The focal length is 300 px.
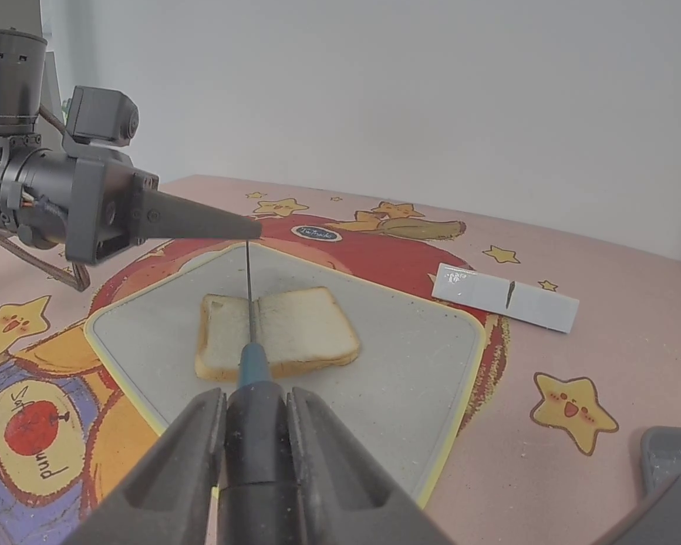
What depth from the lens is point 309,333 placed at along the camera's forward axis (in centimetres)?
20.2

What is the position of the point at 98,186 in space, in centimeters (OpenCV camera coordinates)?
(-10.0, -3.5, 9.8)

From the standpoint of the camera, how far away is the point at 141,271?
0.884ft

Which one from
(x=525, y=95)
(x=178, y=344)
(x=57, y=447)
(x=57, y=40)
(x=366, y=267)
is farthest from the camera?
(x=57, y=40)

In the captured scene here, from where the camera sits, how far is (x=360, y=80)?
426 millimetres

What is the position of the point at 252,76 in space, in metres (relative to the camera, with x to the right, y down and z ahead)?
(-0.150, -0.371, 0.486)

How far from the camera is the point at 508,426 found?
6.27 inches

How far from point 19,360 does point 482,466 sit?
0.31 m

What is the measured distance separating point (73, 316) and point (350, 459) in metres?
0.27

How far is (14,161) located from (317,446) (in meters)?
0.20

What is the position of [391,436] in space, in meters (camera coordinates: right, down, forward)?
(0.029, 0.083, 0.151)

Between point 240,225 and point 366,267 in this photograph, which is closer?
point 240,225

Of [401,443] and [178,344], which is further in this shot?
[178,344]

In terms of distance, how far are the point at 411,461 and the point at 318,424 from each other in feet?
0.31

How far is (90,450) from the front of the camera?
11.4 centimetres

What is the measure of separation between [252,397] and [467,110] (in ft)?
1.48

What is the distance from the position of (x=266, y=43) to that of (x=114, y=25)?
58.5cm

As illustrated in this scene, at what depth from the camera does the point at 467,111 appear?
1.288ft

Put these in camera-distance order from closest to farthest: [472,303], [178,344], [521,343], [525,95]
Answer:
[178,344] < [521,343] < [472,303] < [525,95]

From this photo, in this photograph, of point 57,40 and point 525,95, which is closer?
point 525,95

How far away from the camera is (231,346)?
0.19 metres

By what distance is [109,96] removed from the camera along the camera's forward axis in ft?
0.38

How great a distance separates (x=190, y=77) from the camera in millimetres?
533
